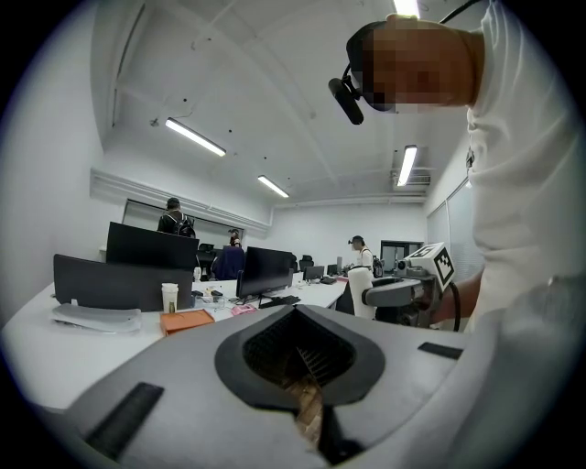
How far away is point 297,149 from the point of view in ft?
9.70

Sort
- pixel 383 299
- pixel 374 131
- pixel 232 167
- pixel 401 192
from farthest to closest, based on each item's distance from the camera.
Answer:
pixel 232 167
pixel 401 192
pixel 374 131
pixel 383 299

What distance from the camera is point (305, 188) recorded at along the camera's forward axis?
15.136 feet

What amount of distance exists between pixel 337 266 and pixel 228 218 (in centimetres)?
348.7

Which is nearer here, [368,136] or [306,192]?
[368,136]

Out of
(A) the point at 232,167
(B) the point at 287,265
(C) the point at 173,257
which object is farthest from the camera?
(A) the point at 232,167

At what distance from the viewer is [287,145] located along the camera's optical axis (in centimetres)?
283.7

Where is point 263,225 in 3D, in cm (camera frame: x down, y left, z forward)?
(-32.8, 113.7, 507.0)

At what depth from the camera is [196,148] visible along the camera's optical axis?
2.69 metres

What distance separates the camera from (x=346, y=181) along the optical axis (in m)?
3.93

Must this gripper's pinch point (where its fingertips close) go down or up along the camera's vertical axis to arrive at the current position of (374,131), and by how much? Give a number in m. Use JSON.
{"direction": "up", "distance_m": 2.124}

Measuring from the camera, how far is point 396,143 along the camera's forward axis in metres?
2.31

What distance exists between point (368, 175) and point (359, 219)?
1296 millimetres

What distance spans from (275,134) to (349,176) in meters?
2.34

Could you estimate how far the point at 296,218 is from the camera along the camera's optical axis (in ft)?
15.99

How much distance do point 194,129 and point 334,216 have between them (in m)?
4.27

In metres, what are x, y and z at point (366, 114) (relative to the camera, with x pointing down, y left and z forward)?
(-2.159, -1.314, 1.847)

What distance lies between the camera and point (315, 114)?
2.02 meters

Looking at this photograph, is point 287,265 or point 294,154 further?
point 294,154

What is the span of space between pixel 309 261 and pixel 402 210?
3100 mm

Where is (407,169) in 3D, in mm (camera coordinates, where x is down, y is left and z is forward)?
(-1191, -2099, 1972)

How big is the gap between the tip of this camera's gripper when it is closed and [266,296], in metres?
1.33

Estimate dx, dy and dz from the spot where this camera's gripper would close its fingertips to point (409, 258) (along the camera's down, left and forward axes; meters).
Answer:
(-0.005, -0.224, 0.116)

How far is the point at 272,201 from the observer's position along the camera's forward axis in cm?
551.6

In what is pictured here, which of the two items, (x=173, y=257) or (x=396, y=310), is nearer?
(x=396, y=310)

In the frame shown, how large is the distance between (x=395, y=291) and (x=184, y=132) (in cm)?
303.5

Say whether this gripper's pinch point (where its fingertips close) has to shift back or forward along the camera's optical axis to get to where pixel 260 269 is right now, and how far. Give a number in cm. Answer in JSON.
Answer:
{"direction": "forward", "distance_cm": 96.7}
